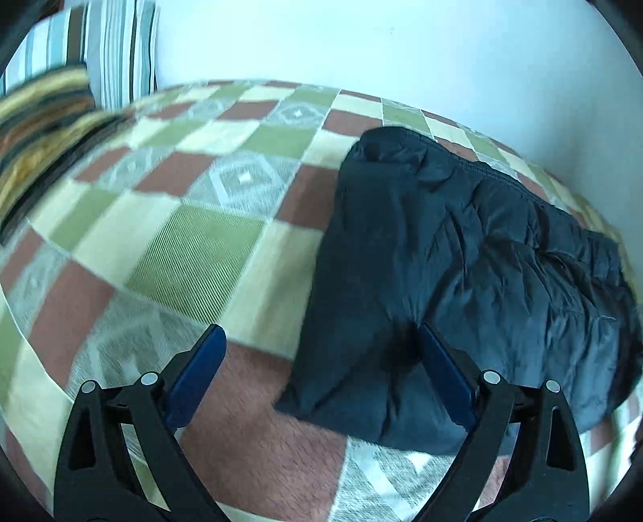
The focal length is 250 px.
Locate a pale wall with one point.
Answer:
(402, 47)

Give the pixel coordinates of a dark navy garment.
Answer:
[463,282]

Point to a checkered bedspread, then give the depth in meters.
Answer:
(182, 248), 0.190 meters

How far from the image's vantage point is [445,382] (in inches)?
3.18

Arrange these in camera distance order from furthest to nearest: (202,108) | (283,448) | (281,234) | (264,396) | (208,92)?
(208,92) → (202,108) → (281,234) → (264,396) → (283,448)

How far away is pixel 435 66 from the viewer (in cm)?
42.6

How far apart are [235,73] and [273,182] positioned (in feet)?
1.948

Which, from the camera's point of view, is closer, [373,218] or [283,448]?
[283,448]

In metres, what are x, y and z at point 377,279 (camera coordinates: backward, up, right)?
(-0.132, -0.011, 0.030)

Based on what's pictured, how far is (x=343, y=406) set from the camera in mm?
105

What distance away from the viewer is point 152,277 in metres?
0.168

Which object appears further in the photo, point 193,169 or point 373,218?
point 193,169

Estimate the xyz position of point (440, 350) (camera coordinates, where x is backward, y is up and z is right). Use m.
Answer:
(-0.090, -0.038, 0.049)

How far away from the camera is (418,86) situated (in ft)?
1.584

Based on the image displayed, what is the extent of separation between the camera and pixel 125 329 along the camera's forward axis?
0.137m

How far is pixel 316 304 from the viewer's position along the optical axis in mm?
133

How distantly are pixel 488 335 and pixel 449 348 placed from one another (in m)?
0.057

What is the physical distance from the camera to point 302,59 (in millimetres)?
498

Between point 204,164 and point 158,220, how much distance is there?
0.105 m

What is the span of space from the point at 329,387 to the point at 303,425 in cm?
4.1
